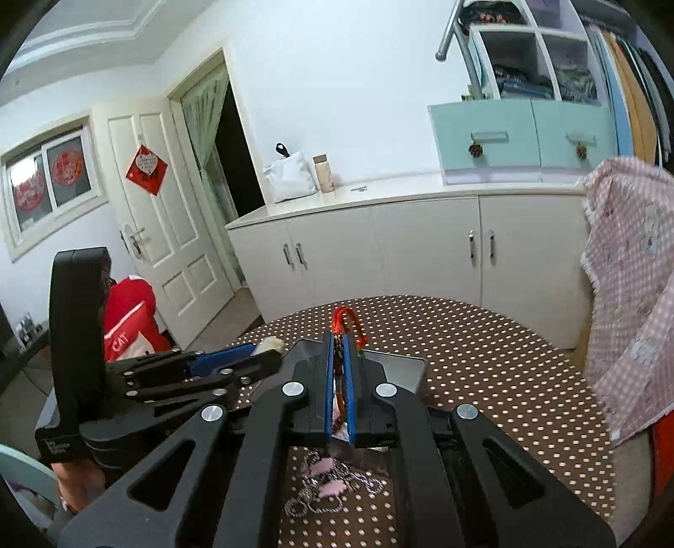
> Pick the nearer of the surface at <273, 60> and the surface at <375, 211>.
A) the surface at <273, 60>
B) the surface at <375, 211>
B)
> Judge whether the surface at <331, 278> lies more than 70 cm away from the camera.
A) Yes
B) No
A)
> Identify the one closer to the camera: the surface at <114, 291> or the surface at <416, 402>.
A) the surface at <416, 402>
B) the surface at <114, 291>
A)
> Need the farther of the surface at <236, 189> and the surface at <318, 267> from the camera.
A) the surface at <318, 267>
B) the surface at <236, 189>
B)
